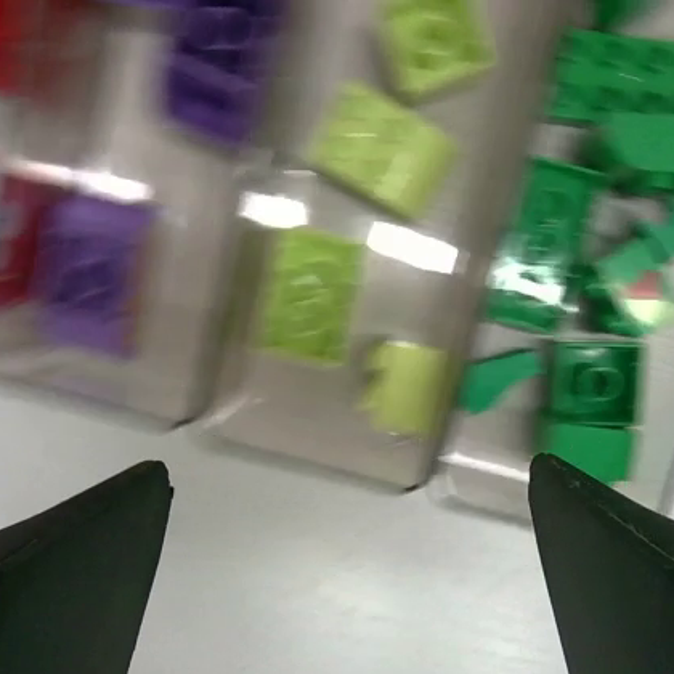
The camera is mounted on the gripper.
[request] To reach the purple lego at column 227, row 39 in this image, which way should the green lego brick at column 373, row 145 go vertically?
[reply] up
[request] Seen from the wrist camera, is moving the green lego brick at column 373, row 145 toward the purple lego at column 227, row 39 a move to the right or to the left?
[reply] left
